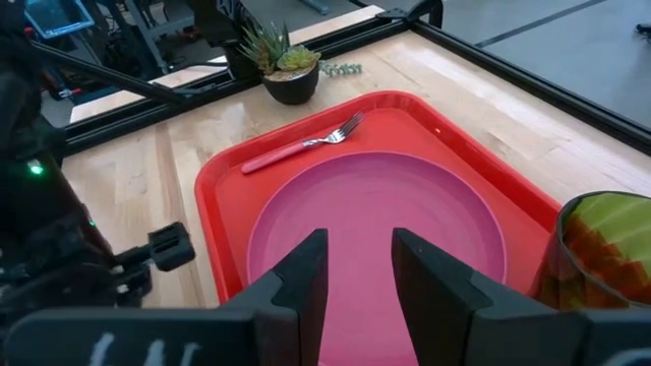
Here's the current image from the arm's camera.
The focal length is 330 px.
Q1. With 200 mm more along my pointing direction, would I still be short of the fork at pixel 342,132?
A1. yes

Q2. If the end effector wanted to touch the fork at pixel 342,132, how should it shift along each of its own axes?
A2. right: 11 mm; down: 43 mm; forward: 386 mm

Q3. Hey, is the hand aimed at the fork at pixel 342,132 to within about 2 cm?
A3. no

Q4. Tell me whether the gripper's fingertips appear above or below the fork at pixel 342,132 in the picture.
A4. below

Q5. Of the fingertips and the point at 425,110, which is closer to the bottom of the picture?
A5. the fingertips

